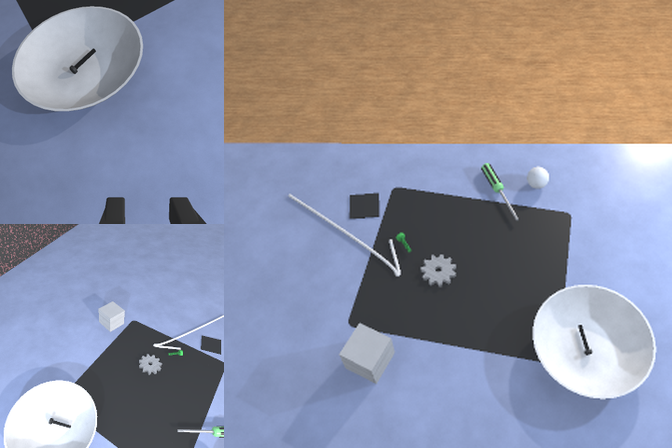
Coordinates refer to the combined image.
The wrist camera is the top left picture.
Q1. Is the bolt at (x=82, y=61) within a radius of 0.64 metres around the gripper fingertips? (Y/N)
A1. Y

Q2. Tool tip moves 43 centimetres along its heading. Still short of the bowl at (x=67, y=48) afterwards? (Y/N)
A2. N

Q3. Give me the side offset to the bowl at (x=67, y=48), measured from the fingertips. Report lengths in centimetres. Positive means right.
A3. -9.2

